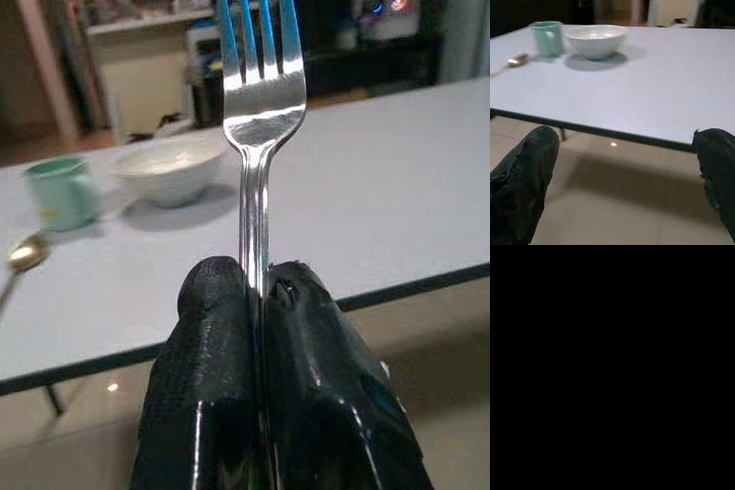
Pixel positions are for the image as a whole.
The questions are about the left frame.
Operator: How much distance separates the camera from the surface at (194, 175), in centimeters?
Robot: 50.1 centimeters
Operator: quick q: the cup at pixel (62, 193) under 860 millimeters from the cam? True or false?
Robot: true
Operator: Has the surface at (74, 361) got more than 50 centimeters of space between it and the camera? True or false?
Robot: false
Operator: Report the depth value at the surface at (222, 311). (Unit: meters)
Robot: 0.074 meters
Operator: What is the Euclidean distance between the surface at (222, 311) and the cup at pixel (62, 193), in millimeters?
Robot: 478 millimeters
